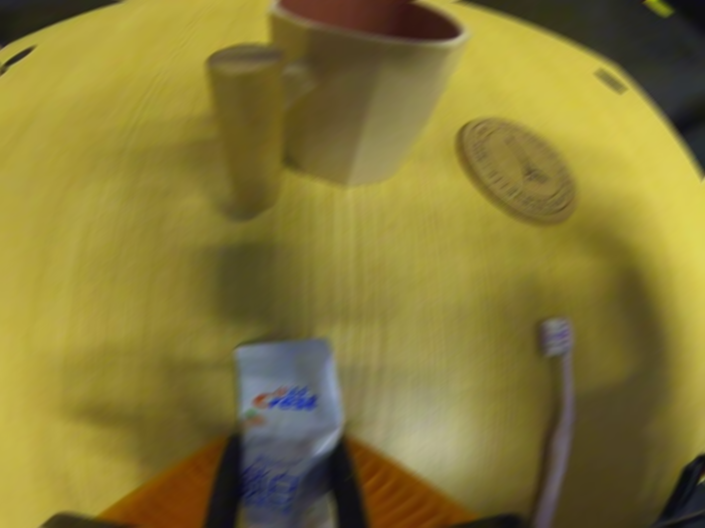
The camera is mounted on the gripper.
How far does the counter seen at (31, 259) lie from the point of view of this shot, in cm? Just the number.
14.1
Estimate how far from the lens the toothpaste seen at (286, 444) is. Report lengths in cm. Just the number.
11.5
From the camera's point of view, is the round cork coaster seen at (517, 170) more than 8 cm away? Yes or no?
yes
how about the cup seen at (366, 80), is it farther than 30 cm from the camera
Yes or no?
no
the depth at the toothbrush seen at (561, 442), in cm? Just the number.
14.7
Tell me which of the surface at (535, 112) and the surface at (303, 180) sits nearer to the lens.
surface at (303, 180)
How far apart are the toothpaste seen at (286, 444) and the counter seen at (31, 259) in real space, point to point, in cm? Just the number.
18.7
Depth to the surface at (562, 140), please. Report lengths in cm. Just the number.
23.7
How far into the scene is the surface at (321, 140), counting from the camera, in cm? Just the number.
15.3
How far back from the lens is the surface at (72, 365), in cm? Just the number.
12.7
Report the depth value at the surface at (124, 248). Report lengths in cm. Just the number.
15.4
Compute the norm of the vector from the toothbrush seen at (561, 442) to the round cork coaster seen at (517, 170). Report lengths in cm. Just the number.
18.9
